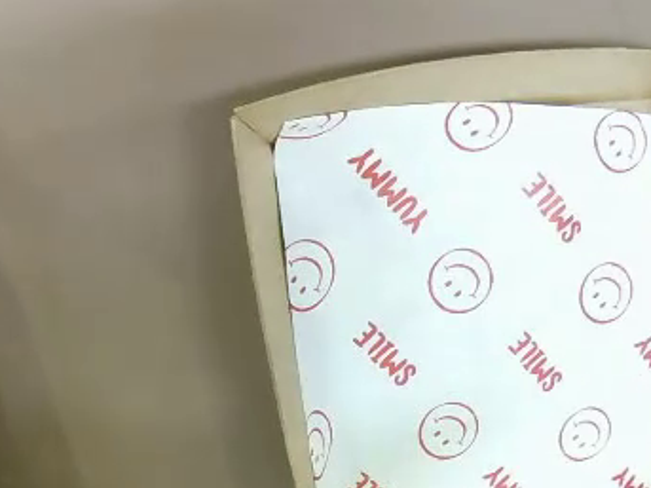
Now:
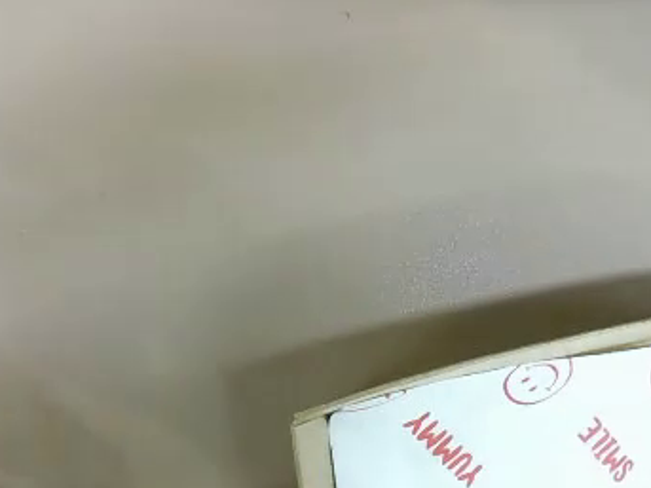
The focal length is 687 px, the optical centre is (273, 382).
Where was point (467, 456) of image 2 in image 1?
[412, 200]
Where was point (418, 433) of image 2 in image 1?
[362, 172]
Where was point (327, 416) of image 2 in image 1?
[271, 143]
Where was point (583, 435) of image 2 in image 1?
[528, 190]
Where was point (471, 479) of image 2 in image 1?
[416, 224]
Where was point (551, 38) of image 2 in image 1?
out of view
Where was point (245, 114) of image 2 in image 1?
out of view
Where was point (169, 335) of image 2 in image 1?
[123, 76]
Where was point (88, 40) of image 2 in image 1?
out of view
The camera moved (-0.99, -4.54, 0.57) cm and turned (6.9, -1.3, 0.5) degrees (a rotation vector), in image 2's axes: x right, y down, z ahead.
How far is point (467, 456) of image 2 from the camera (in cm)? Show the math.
In image 1: (412, 200)
Lens distortion: small
With the camera's turn undone = (412, 200) rotated by (-6.9, 1.3, -0.5) degrees = (424, 284)
Shift in y = 284 − 456 = -172 px
Pixels from centre = 284 − 382 = -98 px
Depth = (focal length × move down − pixels from centre × move ahead) ÷ shift = (687 × (-4.54) − (-98) × 0.57) ÷ (-172) = (-3118.98 − (-55.86)) ÷ (-172) = -3063.12 ÷ (-172) = 17.8 cm
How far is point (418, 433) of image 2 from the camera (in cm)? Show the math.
In image 1: (362, 172)
Lens distortion: too large to triangulate
Estimated depth ≈ 16.7 cm
